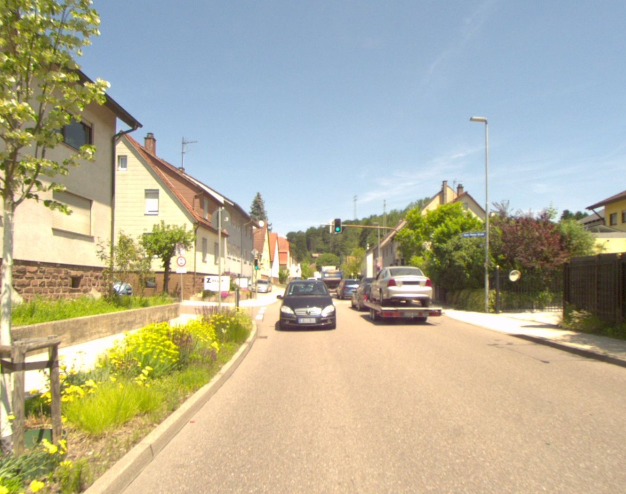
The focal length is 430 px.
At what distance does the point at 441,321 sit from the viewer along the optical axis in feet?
43.6

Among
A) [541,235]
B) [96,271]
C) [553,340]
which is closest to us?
[553,340]

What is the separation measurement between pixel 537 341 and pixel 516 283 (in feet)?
23.7

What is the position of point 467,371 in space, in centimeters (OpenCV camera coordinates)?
(276, 225, 754)

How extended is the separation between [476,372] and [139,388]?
5570 millimetres

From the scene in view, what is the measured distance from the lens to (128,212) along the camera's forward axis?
26777 millimetres

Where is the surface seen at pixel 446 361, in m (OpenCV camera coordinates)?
(2.66, 2.30, 8.37)

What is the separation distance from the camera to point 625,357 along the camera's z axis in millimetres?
7973

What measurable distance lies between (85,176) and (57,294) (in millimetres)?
11014

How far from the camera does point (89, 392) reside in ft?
15.7

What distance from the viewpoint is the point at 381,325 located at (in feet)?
48.5

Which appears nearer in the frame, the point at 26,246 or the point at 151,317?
the point at 26,246

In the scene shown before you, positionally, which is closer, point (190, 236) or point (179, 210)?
point (190, 236)

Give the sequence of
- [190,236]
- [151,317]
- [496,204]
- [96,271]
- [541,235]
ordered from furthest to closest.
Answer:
[190,236] → [496,204] → [541,235] → [96,271] → [151,317]

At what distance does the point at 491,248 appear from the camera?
1975 cm

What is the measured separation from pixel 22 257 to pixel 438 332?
12.1 metres

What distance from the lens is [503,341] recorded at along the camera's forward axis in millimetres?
11079

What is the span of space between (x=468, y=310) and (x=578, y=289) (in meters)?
7.87

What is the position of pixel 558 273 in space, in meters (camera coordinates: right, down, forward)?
(9.95, 1.13, 17.42)

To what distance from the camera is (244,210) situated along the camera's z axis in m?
38.5

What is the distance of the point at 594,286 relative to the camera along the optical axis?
35.9ft

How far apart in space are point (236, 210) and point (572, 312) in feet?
106

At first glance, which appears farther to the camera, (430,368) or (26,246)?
(26,246)
